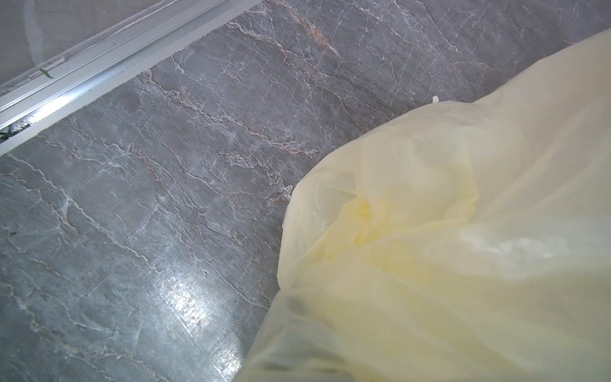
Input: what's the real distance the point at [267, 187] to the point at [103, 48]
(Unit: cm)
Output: 15.2 centimetres
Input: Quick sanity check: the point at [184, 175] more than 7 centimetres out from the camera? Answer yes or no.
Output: Yes
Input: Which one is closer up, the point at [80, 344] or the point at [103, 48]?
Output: The point at [80, 344]
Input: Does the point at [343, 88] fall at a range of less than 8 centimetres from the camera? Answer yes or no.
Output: No
